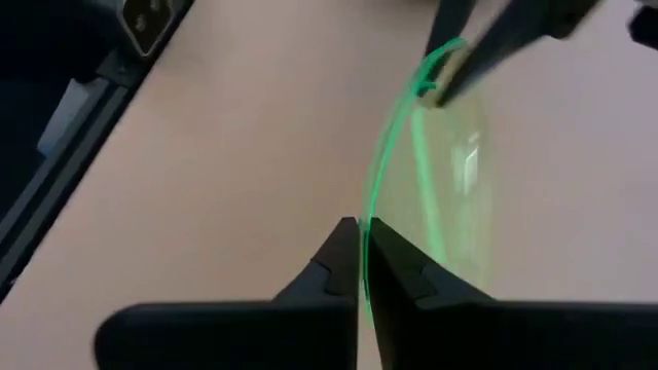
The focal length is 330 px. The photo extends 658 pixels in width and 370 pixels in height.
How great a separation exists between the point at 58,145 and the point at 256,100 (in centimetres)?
12.8

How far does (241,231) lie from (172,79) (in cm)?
11.8

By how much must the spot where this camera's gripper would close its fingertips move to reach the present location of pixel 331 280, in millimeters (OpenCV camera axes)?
(-10, 0, -42)

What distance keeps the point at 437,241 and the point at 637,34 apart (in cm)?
15.5

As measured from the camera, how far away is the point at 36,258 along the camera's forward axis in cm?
19.1

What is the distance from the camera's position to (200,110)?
23.2 cm

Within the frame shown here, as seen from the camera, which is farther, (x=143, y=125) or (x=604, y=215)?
(x=604, y=215)

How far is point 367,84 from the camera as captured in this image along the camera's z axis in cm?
26.4

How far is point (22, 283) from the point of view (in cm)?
18.7

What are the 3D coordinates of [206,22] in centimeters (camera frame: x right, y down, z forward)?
(-9.2, -12.3, 25.0)

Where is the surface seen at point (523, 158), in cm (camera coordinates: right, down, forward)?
(16.1, -2.3, 27.6)

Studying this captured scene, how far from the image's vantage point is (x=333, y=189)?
9.34 inches

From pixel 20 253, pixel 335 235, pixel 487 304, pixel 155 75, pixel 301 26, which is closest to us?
pixel 487 304

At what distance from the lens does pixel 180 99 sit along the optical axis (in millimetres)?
231

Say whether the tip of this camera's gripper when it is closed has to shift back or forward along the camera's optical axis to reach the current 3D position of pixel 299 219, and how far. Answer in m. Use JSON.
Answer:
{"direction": "forward", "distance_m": 0.118}

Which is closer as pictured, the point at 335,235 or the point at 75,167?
the point at 335,235

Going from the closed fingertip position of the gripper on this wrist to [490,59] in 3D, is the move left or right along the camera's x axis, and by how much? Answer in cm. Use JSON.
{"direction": "right", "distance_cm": 6.0}

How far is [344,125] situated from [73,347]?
215 millimetres

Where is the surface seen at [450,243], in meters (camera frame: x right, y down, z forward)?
(0.089, 0.042, 0.245)

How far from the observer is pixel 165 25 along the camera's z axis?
229 millimetres

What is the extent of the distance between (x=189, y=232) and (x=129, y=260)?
38mm

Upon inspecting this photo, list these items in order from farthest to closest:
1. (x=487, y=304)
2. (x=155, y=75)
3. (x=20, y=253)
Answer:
(x=155, y=75), (x=20, y=253), (x=487, y=304)

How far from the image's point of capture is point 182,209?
214mm

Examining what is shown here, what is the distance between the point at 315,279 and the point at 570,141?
1.026 ft

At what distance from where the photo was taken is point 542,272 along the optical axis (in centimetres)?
25.3

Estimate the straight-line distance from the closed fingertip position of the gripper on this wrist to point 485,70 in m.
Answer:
0.103

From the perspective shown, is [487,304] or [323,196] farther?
[323,196]
